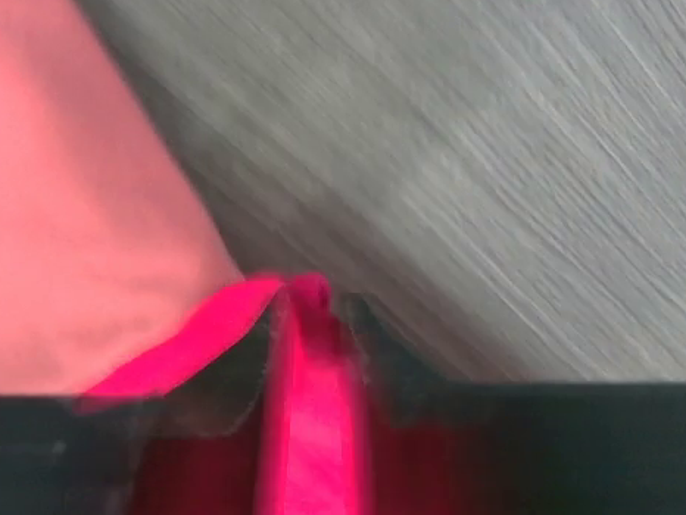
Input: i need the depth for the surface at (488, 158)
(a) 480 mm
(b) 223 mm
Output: (b)
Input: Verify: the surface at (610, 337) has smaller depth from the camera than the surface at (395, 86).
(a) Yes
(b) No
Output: (b)
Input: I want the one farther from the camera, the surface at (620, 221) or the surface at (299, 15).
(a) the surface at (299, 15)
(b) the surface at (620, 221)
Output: (b)
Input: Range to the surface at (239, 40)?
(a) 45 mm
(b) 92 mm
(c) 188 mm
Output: (c)
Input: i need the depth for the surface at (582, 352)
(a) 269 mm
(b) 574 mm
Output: (a)
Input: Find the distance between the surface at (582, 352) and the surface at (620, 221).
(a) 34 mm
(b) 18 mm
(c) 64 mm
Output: (c)
